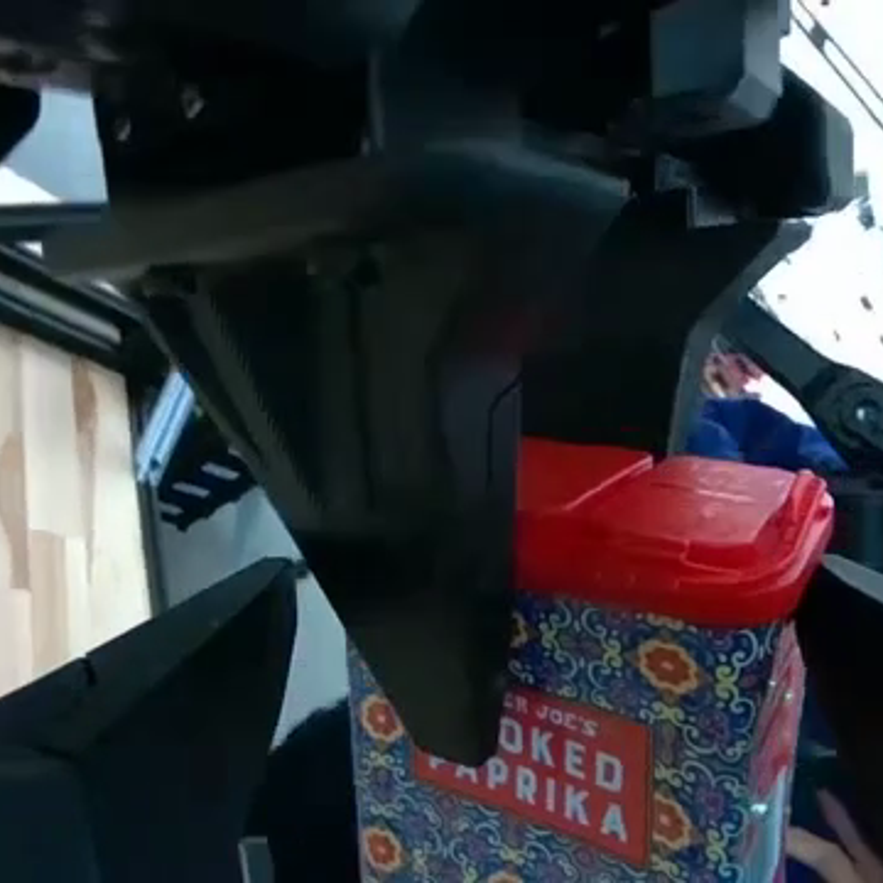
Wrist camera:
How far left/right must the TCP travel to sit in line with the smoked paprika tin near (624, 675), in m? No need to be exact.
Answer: Right by 0.01 m
